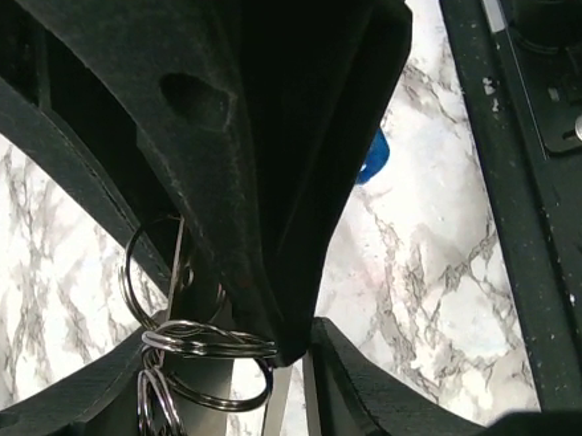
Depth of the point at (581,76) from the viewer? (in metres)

0.368 metres.

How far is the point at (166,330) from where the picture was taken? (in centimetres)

10.5 centimetres.

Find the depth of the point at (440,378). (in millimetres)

355 millimetres.

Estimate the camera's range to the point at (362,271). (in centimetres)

40.1 centimetres.

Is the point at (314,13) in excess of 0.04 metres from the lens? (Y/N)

Y.

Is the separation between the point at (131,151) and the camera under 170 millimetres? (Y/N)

Y.

